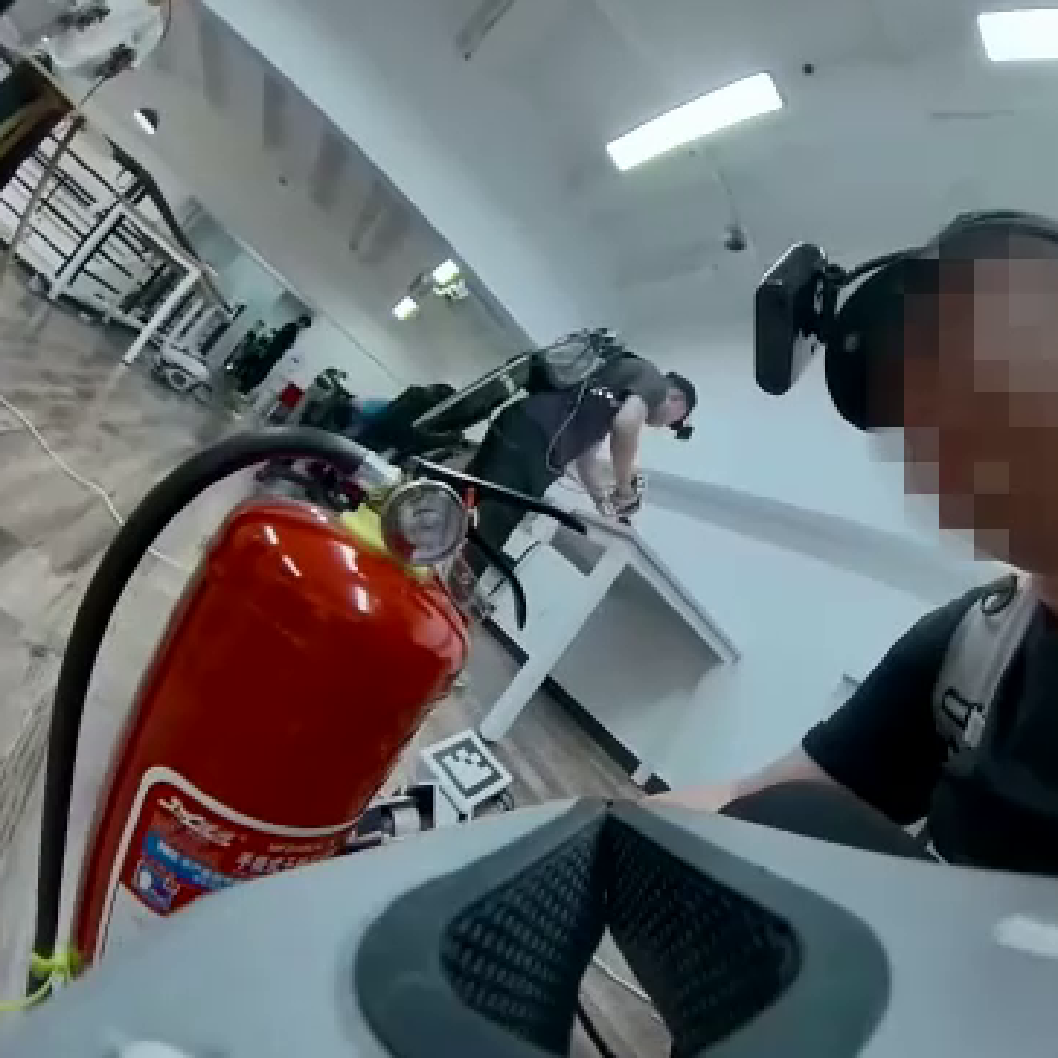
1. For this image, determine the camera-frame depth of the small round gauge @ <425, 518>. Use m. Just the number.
0.176
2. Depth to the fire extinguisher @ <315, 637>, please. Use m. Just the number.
0.143
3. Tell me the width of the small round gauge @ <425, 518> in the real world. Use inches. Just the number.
1.4
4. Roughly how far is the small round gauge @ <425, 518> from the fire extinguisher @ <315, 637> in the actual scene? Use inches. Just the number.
2.6
